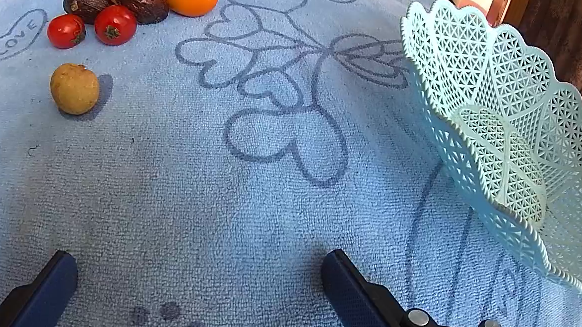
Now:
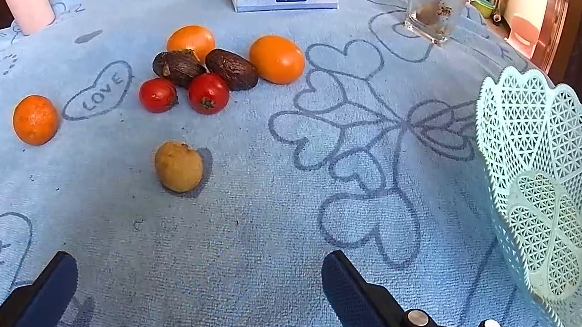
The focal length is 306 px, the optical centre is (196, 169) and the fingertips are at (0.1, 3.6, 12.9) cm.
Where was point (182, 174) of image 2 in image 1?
[75, 92]
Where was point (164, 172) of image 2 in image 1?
[57, 92]
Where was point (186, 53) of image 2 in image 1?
out of view
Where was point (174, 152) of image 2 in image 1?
[68, 70]
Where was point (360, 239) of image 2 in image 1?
[274, 154]
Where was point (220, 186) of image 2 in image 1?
[117, 107]
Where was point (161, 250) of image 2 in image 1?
[51, 174]
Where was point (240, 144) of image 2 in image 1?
[143, 68]
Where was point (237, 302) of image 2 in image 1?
[130, 224]
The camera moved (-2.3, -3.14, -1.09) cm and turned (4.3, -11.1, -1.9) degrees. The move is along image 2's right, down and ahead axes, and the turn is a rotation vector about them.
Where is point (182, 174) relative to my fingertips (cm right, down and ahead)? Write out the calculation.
In image 1: (75, 92)
Lens distortion: too large to triangulate
Estimated depth ≈ 16.3 cm
Right of the camera = (x − centre x) × depth ÷ focal length = (182 − 196) × 16.3 ÷ 306 = -0.7 cm
Down from the camera = (y − centre y) × depth ÷ focal length = (174 − 169) × 16.3 ÷ 306 = 0.3 cm
From the fingertips = (right, down, depth) − fingertips = (-0.7, 0.3, 16.3) − (0.1, 3.6, 12.9) = (-0.8, -3.3, 3.4) cm
Is that point where the fingertips would close? no
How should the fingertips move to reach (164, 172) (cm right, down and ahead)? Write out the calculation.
In image 1: (57, 92)
Lens distortion: too large to triangulate
Estimated depth ≈ 16.5 cm
Right of the camera = (x − centre x) × depth ÷ focal length = (164 − 196) × 16.5 ÷ 306 = -1.7 cm
Down from the camera = (y − centre y) × depth ÷ focal length = (172 − 169) × 16.5 ÷ 306 = 0.2 cm
From the fingertips = (right, down, depth) − fingertips = (-1.7, 0.2, 16.5) − (0.1, 3.6, 12.9) = (-1.8, -3.4, 3.6) cm
Is that point where the fingertips would close? no
